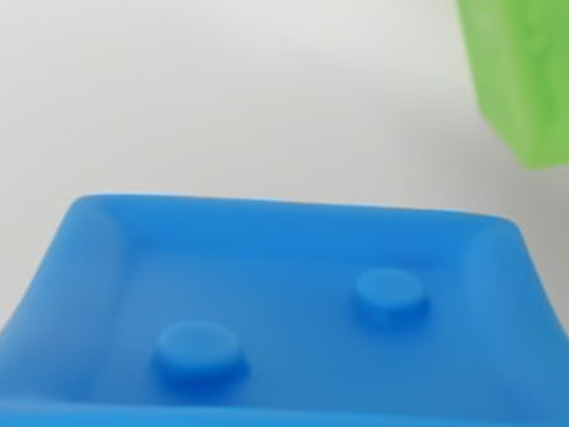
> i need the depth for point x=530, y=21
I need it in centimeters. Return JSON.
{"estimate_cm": 17.4}
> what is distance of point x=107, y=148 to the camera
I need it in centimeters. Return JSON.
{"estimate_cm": 23.5}
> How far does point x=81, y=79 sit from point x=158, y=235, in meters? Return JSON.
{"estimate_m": 0.132}
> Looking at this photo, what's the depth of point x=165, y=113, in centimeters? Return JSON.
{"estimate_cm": 23.2}
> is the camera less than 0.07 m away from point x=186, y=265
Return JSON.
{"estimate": false}
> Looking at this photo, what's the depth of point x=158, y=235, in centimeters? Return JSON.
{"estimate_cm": 10.8}
